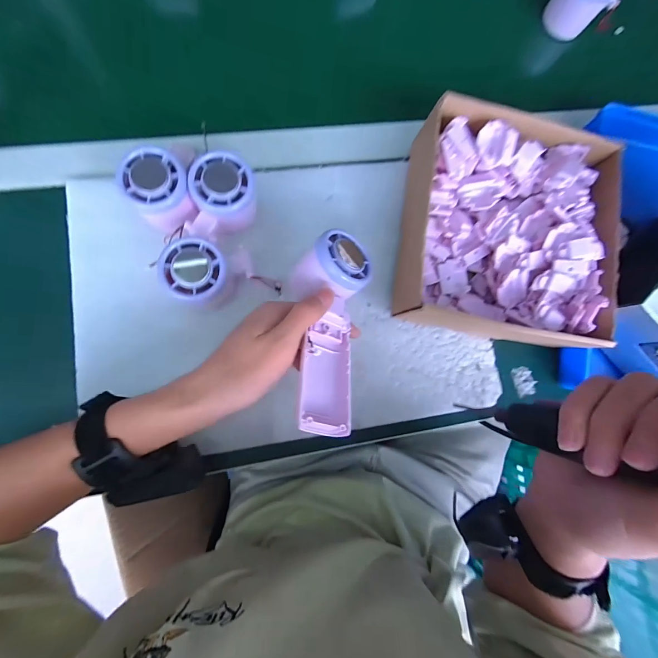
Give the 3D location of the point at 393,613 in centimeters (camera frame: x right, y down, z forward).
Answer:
(5.0, 22.3, 26.7)

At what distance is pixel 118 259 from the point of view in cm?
35.6

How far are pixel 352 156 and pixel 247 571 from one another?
420 mm

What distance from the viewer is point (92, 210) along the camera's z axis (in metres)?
0.339

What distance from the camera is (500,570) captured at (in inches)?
12.21

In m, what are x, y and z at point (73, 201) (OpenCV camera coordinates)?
(-0.245, -0.122, 0.327)

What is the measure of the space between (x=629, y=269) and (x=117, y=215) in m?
0.609

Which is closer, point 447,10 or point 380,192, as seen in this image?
point 380,192

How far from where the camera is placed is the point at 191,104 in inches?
28.85

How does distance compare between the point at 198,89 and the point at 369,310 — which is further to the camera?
the point at 198,89

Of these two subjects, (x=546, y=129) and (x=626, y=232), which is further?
(x=626, y=232)

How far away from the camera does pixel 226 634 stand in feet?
0.731

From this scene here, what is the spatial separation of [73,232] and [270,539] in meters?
0.385

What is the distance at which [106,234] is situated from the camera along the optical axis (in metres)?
0.350

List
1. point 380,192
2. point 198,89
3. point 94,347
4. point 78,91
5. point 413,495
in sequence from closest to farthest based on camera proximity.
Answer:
point 94,347 → point 380,192 → point 413,495 → point 78,91 → point 198,89

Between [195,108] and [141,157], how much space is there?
1.910ft

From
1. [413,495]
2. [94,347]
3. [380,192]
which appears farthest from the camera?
[413,495]

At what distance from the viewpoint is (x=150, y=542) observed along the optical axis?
0.419 metres

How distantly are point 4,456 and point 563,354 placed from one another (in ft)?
1.663

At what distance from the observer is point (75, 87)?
62.4 centimetres

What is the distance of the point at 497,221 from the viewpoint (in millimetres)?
333

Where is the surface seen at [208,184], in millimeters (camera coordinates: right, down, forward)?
(-103, -123, 290)

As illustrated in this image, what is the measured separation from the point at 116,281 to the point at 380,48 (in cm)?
52.6
